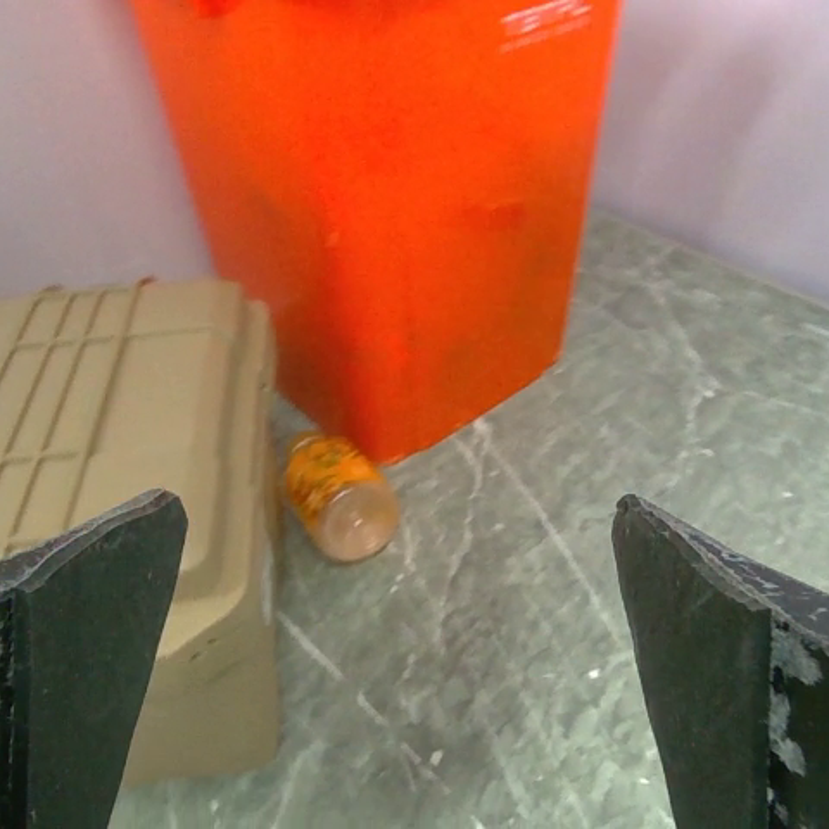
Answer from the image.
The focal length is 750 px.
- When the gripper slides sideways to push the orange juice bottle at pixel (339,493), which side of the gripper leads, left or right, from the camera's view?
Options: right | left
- left
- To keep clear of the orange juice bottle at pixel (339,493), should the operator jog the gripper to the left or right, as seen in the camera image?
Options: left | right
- right
